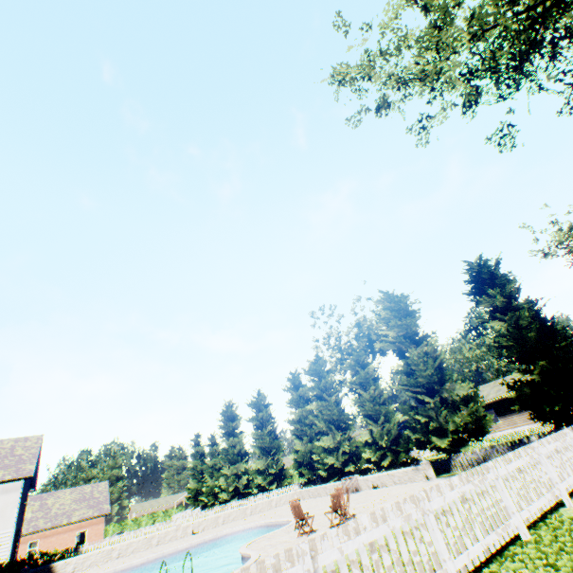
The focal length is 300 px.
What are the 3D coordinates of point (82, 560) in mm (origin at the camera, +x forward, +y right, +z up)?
(19348, -13051, -17545)

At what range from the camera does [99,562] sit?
1970cm

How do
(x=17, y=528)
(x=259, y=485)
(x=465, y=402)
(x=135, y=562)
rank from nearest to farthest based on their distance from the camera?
(x=135, y=562) → (x=465, y=402) → (x=17, y=528) → (x=259, y=485)

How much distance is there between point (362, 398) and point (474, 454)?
8482 millimetres

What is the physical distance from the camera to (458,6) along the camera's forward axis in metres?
12.2

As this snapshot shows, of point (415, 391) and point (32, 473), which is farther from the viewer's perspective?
point (32, 473)

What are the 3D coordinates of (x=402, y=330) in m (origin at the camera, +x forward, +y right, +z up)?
(24.26, 9.23, -3.46)

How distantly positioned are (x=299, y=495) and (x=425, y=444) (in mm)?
13517

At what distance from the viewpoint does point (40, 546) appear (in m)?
37.1

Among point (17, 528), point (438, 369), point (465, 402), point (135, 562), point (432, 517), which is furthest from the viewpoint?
point (17, 528)

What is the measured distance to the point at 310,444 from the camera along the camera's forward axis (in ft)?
102

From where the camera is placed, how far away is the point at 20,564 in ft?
65.6

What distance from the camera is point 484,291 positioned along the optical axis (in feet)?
69.1

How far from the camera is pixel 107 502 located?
143ft

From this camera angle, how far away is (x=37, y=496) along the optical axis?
4245 cm

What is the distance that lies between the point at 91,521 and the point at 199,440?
59.0 ft

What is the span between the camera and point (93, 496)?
44076mm

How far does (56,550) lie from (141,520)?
230 ft

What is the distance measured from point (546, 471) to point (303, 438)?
2602 centimetres

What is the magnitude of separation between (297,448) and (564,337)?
24236 millimetres

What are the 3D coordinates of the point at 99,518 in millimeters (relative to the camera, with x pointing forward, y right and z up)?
(41235, -25494, -31712)

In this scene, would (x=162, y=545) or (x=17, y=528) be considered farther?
(x=17, y=528)
